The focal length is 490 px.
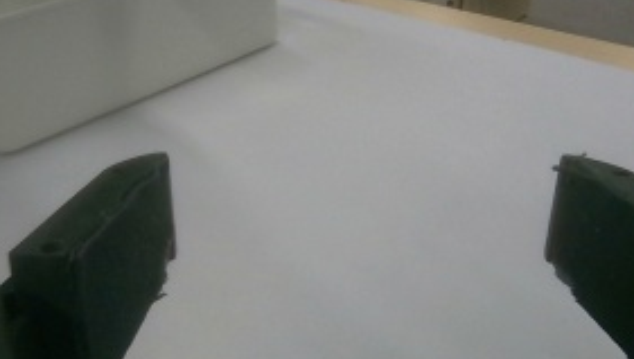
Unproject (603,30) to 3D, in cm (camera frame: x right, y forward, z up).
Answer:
(103.0, 172.4, 53.6)

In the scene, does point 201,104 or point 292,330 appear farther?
point 201,104

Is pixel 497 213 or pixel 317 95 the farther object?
pixel 317 95

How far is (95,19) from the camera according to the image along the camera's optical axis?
33.2 cm

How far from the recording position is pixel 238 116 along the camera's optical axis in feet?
1.19

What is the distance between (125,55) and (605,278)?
0.35m

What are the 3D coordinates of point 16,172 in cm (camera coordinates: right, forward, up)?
(-19.9, 32.3, 0.5)

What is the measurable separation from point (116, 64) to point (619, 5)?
1.81 meters

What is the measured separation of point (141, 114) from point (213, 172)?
10.5cm

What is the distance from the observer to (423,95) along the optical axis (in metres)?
0.37

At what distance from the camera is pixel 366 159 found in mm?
311

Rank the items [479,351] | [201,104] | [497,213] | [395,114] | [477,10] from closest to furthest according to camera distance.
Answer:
1. [479,351]
2. [497,213]
3. [395,114]
4. [201,104]
5. [477,10]

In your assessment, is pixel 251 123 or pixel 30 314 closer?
pixel 30 314

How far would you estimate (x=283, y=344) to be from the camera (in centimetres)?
21.2

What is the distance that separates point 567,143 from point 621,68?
12.7 cm

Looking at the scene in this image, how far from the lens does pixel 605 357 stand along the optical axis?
19.8 centimetres

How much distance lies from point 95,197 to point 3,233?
244mm

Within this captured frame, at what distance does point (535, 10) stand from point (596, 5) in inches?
8.14

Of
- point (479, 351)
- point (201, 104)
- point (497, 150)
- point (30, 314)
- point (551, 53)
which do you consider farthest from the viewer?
point (551, 53)

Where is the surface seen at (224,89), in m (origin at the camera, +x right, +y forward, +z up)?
(-0.076, 0.398, 0.074)

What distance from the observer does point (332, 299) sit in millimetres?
229

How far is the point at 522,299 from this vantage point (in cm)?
22.2

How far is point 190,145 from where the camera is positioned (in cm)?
33.6
